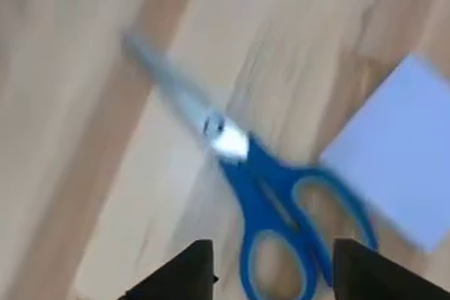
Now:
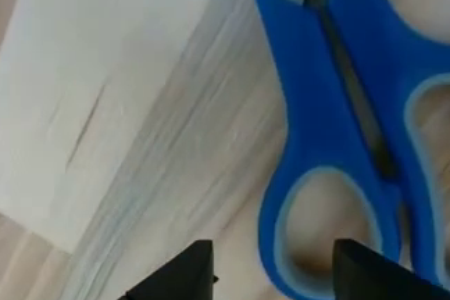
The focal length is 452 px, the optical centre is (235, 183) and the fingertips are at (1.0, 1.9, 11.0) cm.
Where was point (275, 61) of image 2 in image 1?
[230, 190]
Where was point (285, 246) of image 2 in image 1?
[259, 283]
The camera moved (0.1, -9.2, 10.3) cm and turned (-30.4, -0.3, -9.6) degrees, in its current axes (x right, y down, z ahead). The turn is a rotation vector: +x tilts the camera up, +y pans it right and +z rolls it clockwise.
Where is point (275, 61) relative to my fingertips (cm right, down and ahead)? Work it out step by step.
Same point in image 1: (230, 190)
Lens distortion: small
Without the rotation = (230, 190) rotated by (30.4, 0.3, 9.6) degrees = (253, -72)
Parallax in y = -72 − 61 = -133 px
Pixels from centre = -72 − 183 = -255 px
Depth = (focal length × move down − pixels from centre × move ahead) / parallax = (452 × (-9.2) − (-255) × 10.3) / (-133) = (-4158.4 − (-2626.5)) / (-133) = -1531.9 / (-133) = 11.5 cm
Right of the camera = (x − centre x) × depth / focal length = (275 − 235) × 11.5 / 452 = 1.0 cm
Down from the camera = (y − centre y) × depth / focal length = (61 − 183) × 11.5 / 452 = -3.1 cm
Offset = (right, down, depth) − fingertips = (1.0, -3.1, 11.5) − (1.0, 1.9, 11.0) = (0.0, -5.0, 0.5) cm
Between the fingers? no
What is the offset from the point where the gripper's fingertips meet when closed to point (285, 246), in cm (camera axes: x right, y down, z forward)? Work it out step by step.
Same point in image 1: (259, 283)
Lens distortion: small
Without the rotation = (259, 283) rotated by (30.4, 0.3, 9.6) degrees = (265, 41)
Parallax in y = 41 − 246 = -205 px
Pixels from centre = 41 − 183 = -142 px
Depth = (focal length × move down − pixels from centre × move ahead) / parallax = (452 × (-9.2) − (-142) × 10.3) / (-205) = (-4158.4 − (-1462.6)) / (-205) = -2695.8 / (-205) = 13.2 cm
Right of the camera = (x − centre x) × depth / focal length = (285 − 235) × 13.2 / 452 = 1.5 cm
Down from the camera = (y − centre y) × depth / focal length = (246 − 183) × 13.2 / 452 = 1.8 cm
Offset = (right, down, depth) − fingertips = (1.5, 1.8, 13.2) − (1.0, 1.9, 11.0) = (0.5, -0.1, 2.2) cm
Between the fingers? no
